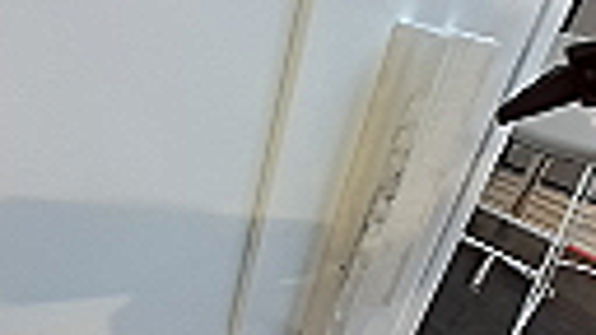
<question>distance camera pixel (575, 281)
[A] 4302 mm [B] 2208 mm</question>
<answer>[B]</answer>
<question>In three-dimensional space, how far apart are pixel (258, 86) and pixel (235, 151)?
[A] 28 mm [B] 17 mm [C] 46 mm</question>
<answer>[A]</answer>
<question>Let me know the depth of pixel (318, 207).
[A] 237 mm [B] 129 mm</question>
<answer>[A]</answer>
